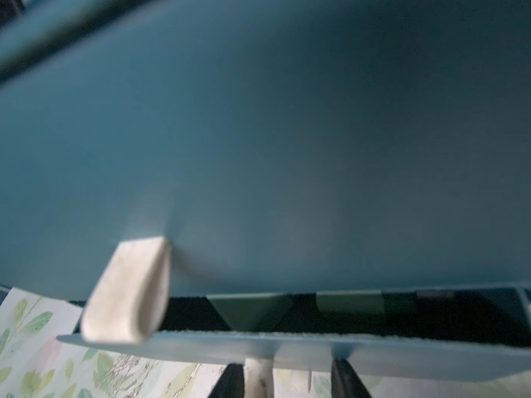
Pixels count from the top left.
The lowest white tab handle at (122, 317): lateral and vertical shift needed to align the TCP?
0.030 m to the left; 0.051 m up
